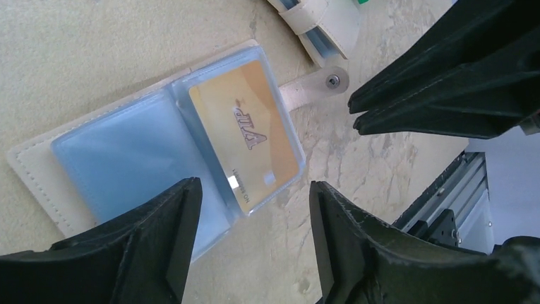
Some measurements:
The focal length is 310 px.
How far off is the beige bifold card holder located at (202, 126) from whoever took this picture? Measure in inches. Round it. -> 7 in
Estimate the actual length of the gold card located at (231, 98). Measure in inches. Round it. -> 3 in
